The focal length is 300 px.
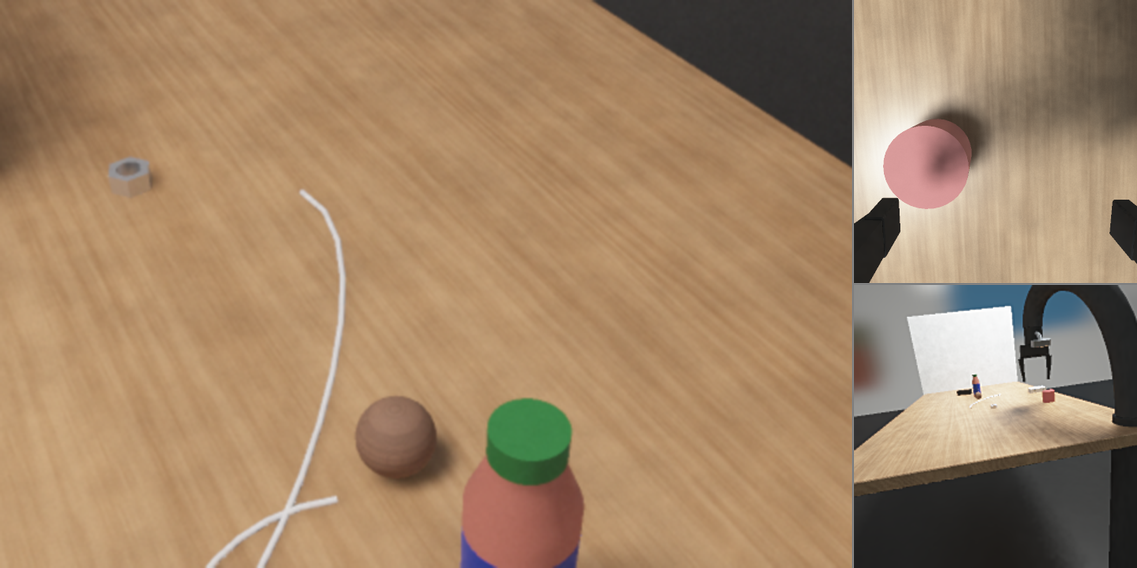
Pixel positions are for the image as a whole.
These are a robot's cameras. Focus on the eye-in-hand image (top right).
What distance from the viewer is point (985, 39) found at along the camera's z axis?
0.687 feet

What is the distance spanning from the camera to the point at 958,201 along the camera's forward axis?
22.8cm

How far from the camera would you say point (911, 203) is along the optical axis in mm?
179

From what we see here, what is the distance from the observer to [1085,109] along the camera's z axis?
0.22 metres

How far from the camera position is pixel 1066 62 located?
0.704ft

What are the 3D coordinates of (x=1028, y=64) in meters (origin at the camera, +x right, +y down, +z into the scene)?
(0.024, -0.055, 0.214)

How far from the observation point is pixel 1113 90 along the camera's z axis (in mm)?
219

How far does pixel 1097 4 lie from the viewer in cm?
20.9

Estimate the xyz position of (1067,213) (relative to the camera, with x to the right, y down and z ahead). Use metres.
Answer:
(0.055, 0.056, 0.233)

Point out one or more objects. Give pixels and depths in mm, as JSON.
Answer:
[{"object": "cylinder", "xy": [928, 163], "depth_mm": 176}]

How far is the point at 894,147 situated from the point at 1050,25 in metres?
0.13

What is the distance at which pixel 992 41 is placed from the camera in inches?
8.27
